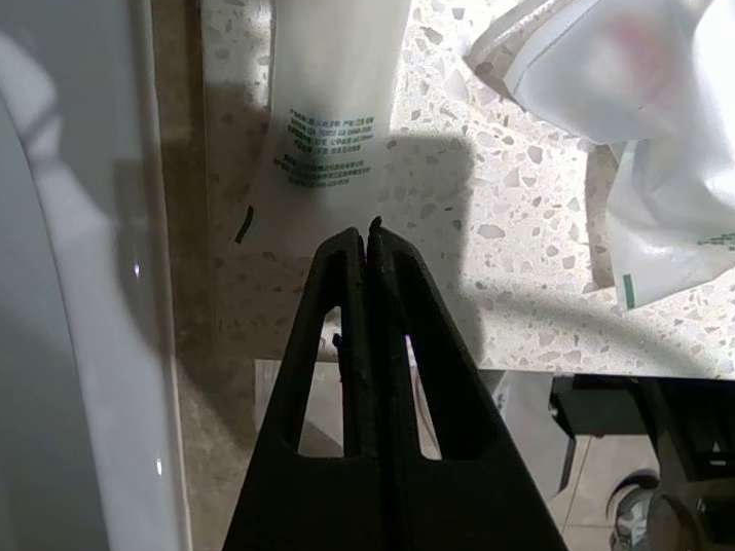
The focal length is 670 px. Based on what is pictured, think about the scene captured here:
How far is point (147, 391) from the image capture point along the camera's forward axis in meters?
0.484

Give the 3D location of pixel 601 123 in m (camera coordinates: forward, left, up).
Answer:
(0.151, -0.051, 0.033)

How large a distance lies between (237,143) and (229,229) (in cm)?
2.4

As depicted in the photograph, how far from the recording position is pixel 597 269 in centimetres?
18.9

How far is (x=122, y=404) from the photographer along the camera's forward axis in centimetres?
48.2

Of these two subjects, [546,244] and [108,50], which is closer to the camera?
[546,244]

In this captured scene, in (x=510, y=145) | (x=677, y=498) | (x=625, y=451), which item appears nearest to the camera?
(x=510, y=145)

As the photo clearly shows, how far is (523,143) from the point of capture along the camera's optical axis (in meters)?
0.172

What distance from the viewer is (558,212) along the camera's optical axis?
181 mm

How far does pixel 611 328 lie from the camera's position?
0.648 ft

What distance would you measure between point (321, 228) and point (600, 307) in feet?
0.274

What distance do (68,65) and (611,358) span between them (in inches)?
12.83

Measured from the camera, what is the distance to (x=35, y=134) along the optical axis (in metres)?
0.384

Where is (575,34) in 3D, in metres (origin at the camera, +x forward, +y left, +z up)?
(0.145, -0.043, 0.051)

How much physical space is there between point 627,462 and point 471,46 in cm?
133.3

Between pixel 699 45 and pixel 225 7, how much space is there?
105mm

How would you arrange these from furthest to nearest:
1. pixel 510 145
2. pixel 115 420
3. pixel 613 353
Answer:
1. pixel 115 420
2. pixel 613 353
3. pixel 510 145

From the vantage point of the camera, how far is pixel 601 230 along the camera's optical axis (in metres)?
0.184

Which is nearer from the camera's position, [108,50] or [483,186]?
[483,186]

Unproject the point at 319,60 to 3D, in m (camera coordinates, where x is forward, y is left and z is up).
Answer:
(0.150, 0.011, 0.048)

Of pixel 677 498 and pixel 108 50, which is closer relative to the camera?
pixel 108 50

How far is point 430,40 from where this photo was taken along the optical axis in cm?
16.0

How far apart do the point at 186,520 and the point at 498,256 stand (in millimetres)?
474
